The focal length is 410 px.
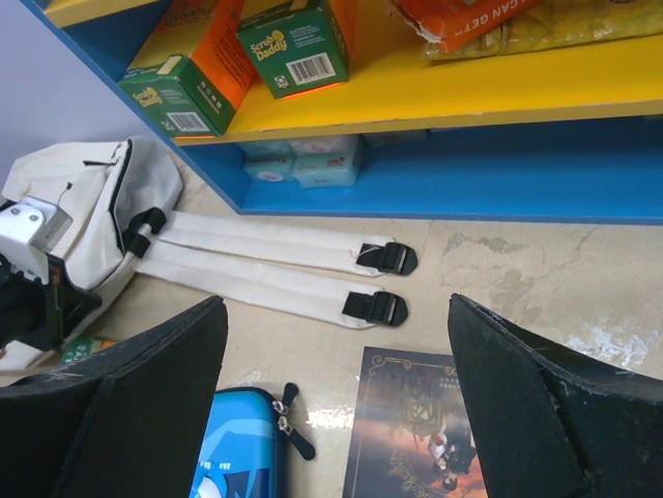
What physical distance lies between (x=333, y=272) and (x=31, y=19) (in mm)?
499

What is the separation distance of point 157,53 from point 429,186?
277 millimetres

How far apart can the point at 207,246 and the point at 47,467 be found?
1.542 ft

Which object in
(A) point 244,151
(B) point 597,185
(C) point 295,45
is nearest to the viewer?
(C) point 295,45

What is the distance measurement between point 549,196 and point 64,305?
1.661ft

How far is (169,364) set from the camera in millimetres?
99

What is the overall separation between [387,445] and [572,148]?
31.6 cm

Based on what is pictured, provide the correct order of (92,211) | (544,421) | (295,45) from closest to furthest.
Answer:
(544,421) → (295,45) → (92,211)

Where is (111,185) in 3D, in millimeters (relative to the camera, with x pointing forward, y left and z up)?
(564, 319, 98)

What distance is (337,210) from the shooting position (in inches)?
17.78

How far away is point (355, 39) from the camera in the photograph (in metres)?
0.360

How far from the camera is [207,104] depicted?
34.3 centimetres

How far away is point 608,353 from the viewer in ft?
1.006

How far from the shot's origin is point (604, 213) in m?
0.347

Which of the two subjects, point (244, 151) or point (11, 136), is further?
point (11, 136)

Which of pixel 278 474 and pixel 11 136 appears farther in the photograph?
pixel 11 136

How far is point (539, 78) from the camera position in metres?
0.272

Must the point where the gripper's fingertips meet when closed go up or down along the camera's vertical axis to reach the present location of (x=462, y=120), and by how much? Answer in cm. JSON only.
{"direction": "up", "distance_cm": 11.3}

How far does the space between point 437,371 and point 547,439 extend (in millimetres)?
254

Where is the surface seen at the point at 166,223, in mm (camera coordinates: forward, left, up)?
(562, 240, 44)

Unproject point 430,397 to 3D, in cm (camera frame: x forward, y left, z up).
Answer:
(31.5, -7.0, -11.0)

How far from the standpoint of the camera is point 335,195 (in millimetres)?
461

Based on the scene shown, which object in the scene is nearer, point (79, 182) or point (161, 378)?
point (161, 378)

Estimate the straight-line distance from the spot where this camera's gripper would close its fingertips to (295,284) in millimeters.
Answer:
292

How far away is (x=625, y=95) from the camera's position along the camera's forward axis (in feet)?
0.800

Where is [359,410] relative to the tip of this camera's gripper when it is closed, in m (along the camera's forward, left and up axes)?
(0.175, -0.017, -0.105)

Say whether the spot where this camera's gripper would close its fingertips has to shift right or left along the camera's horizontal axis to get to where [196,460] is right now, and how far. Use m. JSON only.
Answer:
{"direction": "left", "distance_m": 0.040}
